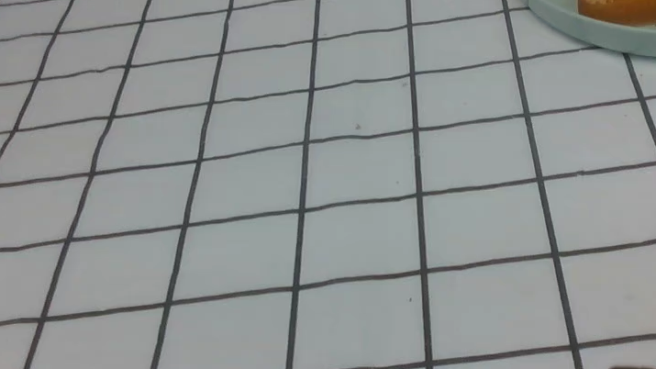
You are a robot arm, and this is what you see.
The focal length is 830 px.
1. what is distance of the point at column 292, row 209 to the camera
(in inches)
Approx. 13.7 inches.
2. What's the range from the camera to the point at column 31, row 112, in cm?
Approx. 44.7 centimeters.
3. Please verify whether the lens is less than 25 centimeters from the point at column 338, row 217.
No.
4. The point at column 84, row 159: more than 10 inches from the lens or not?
Yes.
